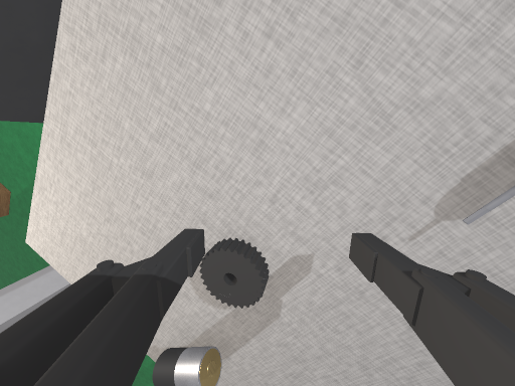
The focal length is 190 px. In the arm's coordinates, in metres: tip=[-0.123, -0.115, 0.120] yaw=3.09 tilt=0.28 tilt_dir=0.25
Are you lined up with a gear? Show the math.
Gear: pixel (237, 264)
Going straight down, the gripper lands at: (285, 219)
Offset right in the picture ≈ -0.030 m
Offset up in the picture ≈ -0.034 m
Picture right, in the arm's axes = (cos(yaw), sin(yaw)) = (cos(3.09), sin(3.09)) = (-0.999, 0.052)
Picture up, in the arm's axes = (-sin(yaw), cos(yaw)) = (-0.052, -0.999)
Move = offset right × picture right + offset up × picture up = -0.030 × (-0.999, 0.052) + (-0.034) × (-0.052, -0.999) = (0.032, 0.032) m
New position = tip + move = (-0.123, -0.115) + (0.032, 0.032) = (-0.091, -0.083) m
Length of the move = √(0.032² + 0.032²) = 0.045 m
Lined up (within 0.02 m)? 0.045 ≥ 0.02, so no
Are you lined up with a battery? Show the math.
Battery: pixel (188, 367)
Going straight down, the gripper lands at: (285, 219)
Offset right in the picture ≈ -0.076 m
Offset up in the picture ≈ -0.149 m
Picture right, in the arm's axes = (cos(yaw), sin(yaw)) = (cos(3.09), sin(3.09)) = (-0.999, 0.052)
Picture up, in the arm's axes = (-sin(yaw), cos(yaw)) = (-0.052, -0.999)
Move = offset right × picture right + offset up × picture up = -0.076 × (-0.999, 0.052) + (-0.149) × (-0.052, -0.999) = (0.084, 0.145) m
New position = tip + move = (-0.123, -0.115) + (0.084, 0.145) = (-0.039, 0.030) m
Length of the move = √(0.084² + 0.145²) = 0.168 m
Lined up (within 0.02 m)? 0.168 ≥ 0.02, so no
